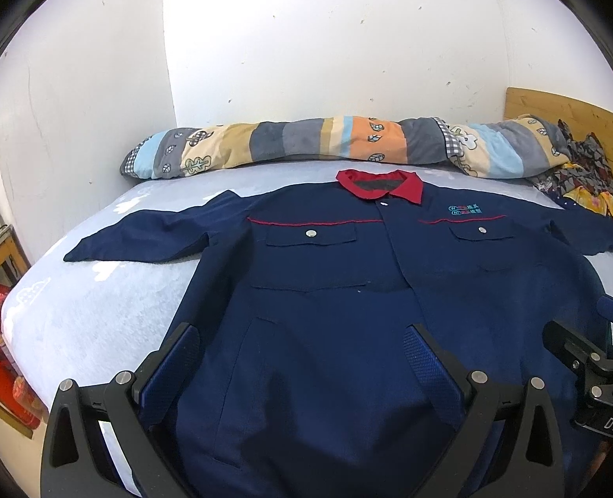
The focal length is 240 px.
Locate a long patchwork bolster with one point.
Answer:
[343,143]

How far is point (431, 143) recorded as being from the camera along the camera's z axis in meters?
0.581

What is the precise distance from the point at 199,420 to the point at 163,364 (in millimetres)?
123

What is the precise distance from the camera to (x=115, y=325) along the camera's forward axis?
23.4 centimetres

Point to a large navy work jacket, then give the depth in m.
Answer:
(343,290), 0.241 m

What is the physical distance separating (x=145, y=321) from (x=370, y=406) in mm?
264

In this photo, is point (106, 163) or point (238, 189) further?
point (106, 163)

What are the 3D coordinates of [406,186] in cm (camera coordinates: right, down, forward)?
(20.0, -12.5, 44.4)

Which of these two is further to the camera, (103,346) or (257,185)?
(257,185)

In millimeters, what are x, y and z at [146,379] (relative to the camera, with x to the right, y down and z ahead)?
(-54, 44, 60)

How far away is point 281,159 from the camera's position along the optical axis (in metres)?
0.751

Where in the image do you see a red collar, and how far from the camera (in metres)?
(380, 183), 0.487 metres

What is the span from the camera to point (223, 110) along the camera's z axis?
1.111 meters

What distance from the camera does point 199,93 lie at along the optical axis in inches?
41.44

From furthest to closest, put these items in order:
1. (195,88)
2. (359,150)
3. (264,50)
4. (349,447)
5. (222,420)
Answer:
(195,88), (264,50), (359,150), (222,420), (349,447)

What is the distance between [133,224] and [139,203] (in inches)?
10.80

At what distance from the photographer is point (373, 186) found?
18.81 inches

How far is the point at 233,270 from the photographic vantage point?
272 mm

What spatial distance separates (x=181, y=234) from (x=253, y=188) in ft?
0.814

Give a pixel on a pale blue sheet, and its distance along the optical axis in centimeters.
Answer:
(108, 298), 28.0 centimeters

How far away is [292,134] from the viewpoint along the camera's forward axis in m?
0.683
